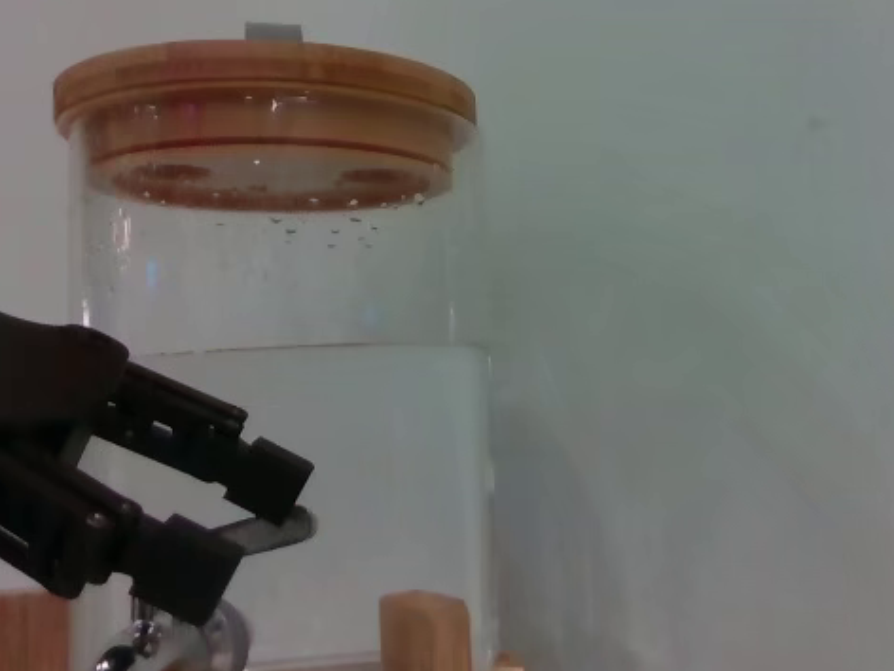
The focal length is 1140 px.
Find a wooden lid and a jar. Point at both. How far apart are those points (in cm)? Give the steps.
Wooden lid: at (122, 76), depth ≈ 37.8 cm
Jar: at (279, 247), depth ≈ 38.1 cm
Difference across the image ≈ 7.5 cm
Depth difference = 38.1 - 37.8 = 0.3 cm
Total distance = sqrt(difference across the image^2 + depth difference^2) = sqrt(7.5^2 + 0.3^2) = 7.5 cm
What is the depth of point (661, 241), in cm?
50.7
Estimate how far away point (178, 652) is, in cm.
33.9
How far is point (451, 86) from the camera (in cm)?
42.0
